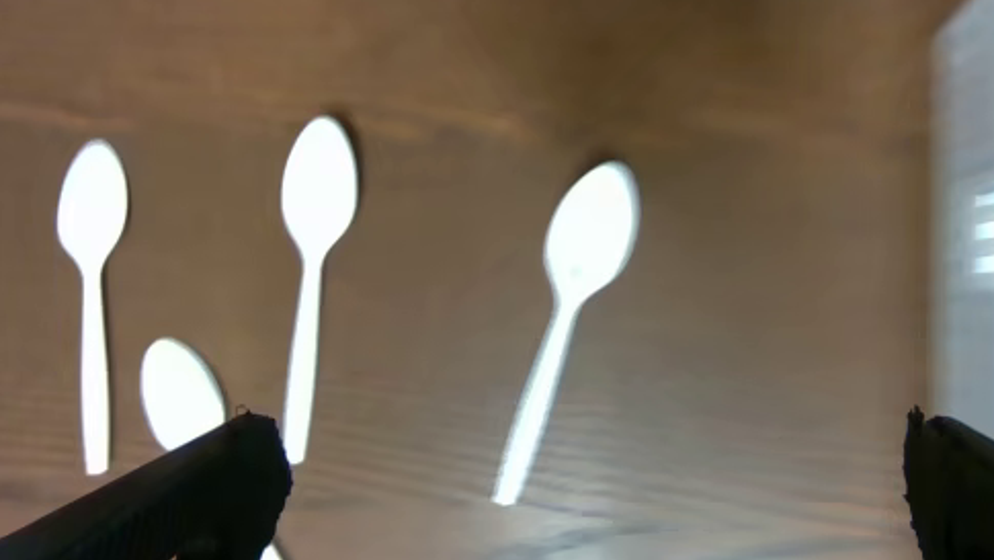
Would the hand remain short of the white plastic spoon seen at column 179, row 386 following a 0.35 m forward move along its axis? no
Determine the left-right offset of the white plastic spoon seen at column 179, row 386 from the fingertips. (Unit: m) 0.21 left
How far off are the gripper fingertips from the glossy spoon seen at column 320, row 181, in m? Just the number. 0.28
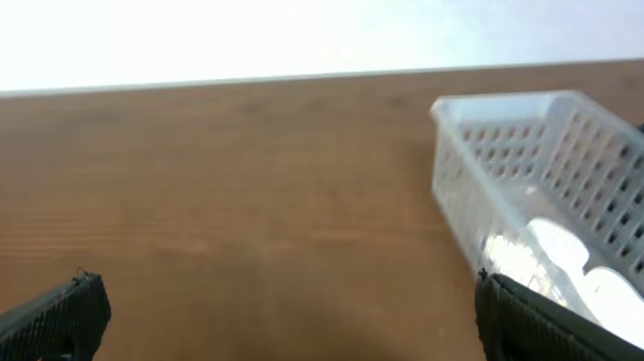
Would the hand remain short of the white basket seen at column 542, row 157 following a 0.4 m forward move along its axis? no
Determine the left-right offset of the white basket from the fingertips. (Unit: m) 0.23 right
